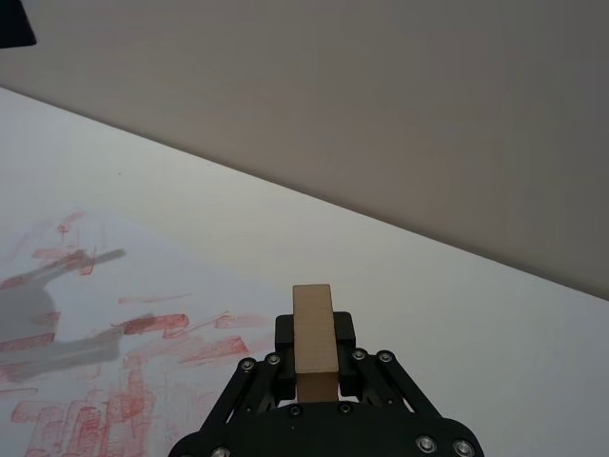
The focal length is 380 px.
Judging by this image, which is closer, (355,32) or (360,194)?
(355,32)

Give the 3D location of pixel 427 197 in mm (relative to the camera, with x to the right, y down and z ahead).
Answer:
(120, -31, 370)

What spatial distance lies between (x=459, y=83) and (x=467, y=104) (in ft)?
0.063

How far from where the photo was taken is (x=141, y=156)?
0.467m

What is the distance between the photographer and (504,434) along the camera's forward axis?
0.731 feet

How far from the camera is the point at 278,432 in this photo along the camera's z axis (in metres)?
0.101

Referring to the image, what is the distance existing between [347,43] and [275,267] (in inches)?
8.46

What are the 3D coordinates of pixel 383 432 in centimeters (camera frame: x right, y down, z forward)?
(2.1, 5.5, 10.0)

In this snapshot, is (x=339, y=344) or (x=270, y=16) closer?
(x=339, y=344)

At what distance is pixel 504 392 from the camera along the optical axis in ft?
0.803

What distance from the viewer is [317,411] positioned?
0.108 metres

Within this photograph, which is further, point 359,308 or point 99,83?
point 99,83

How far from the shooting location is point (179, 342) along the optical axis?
25.3 centimetres

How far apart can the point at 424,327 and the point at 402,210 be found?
0.141 meters

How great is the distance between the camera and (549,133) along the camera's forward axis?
302 mm

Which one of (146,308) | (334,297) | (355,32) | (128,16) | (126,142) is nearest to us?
(146,308)

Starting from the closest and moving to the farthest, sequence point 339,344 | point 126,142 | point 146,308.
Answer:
point 339,344, point 146,308, point 126,142

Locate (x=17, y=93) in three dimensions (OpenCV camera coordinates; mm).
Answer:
(-477, -223, 612)

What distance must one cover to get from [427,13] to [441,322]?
9.83 inches

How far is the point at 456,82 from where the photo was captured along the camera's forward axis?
12.45 inches

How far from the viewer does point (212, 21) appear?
1.297 feet

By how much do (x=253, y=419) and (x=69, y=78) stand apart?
60.6 cm

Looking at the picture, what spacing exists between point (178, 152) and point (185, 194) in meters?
0.108
